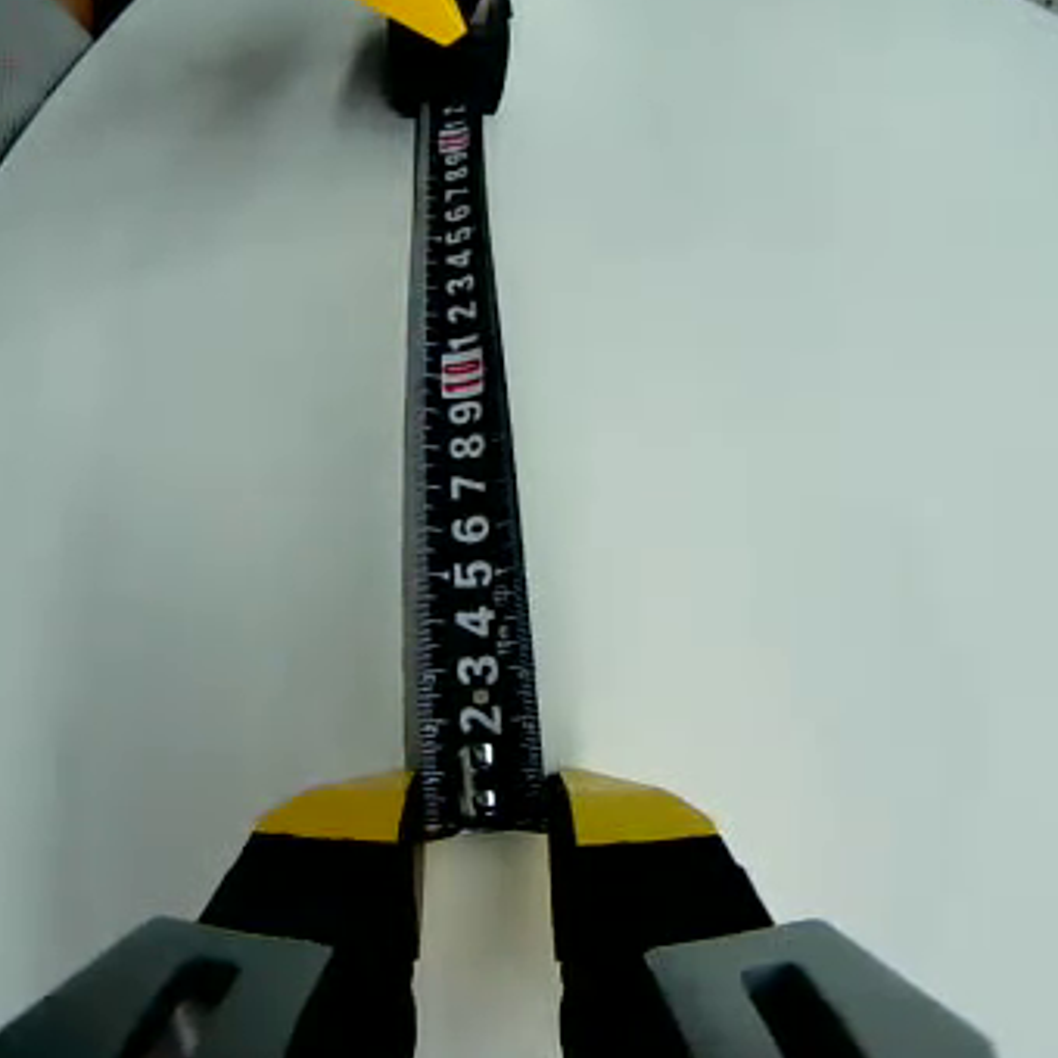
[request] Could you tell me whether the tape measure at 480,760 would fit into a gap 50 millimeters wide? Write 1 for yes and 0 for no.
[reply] 1
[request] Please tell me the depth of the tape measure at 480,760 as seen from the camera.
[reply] 111 millimeters.
